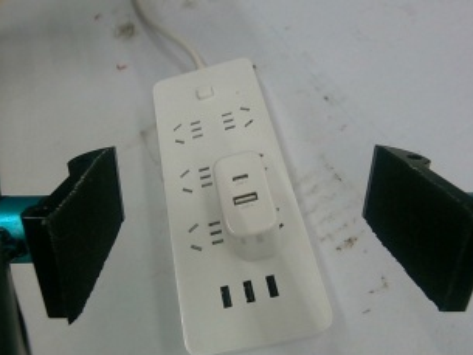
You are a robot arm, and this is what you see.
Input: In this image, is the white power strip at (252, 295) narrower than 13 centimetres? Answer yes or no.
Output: yes
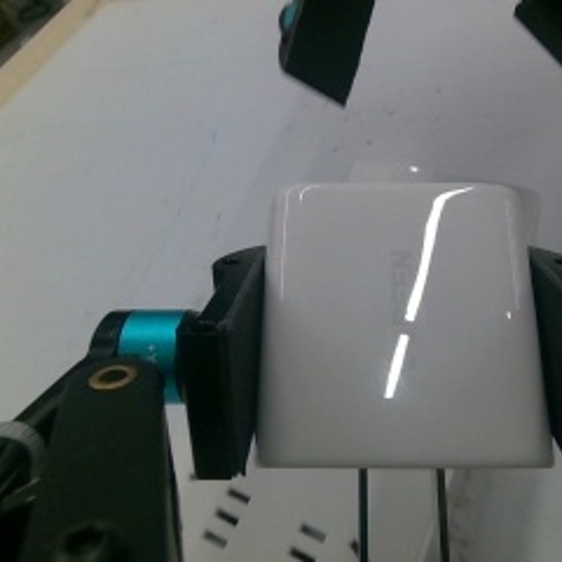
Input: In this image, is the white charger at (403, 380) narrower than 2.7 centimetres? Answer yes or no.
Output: no
